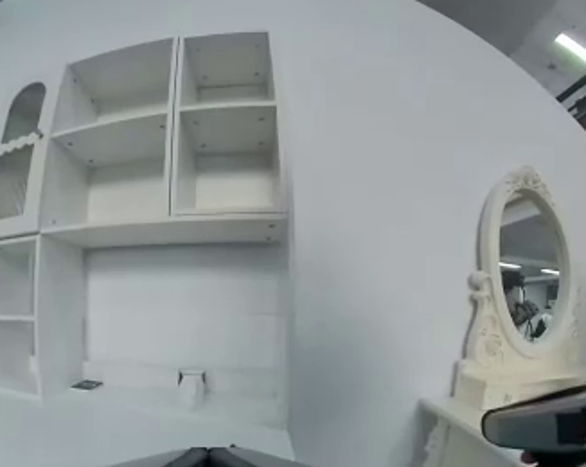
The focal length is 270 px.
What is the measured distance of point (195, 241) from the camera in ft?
2.77

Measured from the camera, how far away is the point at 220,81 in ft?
3.25

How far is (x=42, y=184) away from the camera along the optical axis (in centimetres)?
58.4

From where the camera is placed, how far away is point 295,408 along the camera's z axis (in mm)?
758

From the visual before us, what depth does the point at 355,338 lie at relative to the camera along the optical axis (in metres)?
0.84

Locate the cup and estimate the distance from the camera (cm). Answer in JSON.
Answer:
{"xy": [189, 383], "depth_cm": 58.0}

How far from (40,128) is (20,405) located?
85.3 cm

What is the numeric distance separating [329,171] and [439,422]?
87.5cm

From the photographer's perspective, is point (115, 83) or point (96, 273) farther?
point (115, 83)

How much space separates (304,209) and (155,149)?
528 mm

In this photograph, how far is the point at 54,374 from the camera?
1.675ft

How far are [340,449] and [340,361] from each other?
31.1cm

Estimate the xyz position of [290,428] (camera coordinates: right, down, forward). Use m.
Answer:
(0.021, 0.444, 0.536)

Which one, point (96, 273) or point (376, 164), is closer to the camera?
point (96, 273)

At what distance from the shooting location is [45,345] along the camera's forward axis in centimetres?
50.0

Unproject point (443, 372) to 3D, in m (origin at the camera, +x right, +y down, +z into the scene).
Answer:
(0.548, 0.434, 0.864)

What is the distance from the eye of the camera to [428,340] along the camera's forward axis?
881 mm

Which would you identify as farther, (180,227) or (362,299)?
(362,299)
